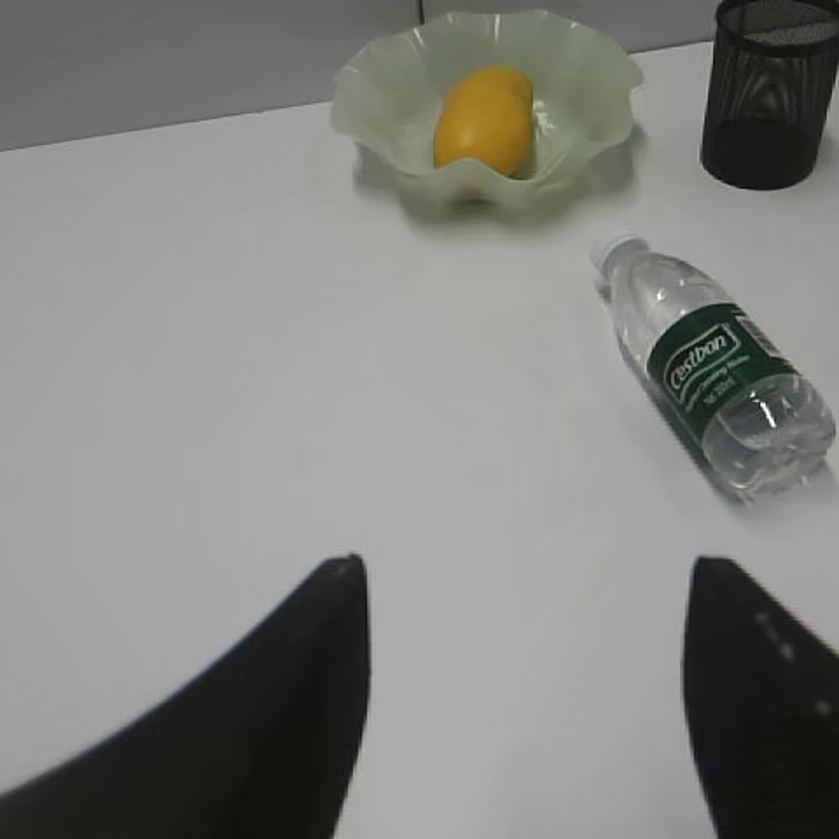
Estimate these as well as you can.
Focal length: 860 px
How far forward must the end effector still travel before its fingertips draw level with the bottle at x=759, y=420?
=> approximately 0.263 meters
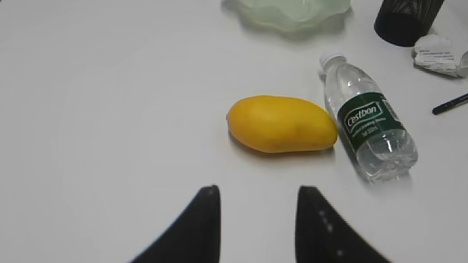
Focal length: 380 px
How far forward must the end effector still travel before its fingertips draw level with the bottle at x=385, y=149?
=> approximately 0.252 meters
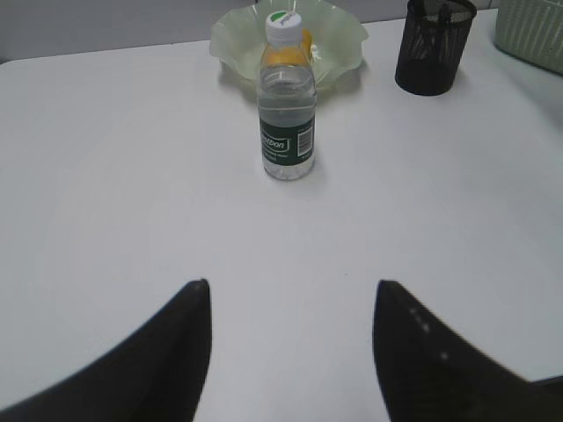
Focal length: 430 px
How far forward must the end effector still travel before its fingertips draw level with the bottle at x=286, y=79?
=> approximately 0.305 meters
